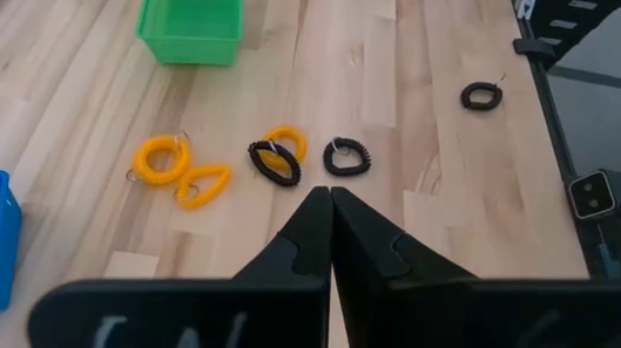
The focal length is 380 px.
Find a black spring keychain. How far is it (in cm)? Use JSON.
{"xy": [284, 182], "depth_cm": 39.1}
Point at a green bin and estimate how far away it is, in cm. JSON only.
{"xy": [190, 24], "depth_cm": 49.4}
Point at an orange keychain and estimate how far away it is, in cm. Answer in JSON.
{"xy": [284, 131], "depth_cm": 42.4}
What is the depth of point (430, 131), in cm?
45.8
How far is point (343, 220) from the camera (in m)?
0.08
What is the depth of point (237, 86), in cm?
45.7
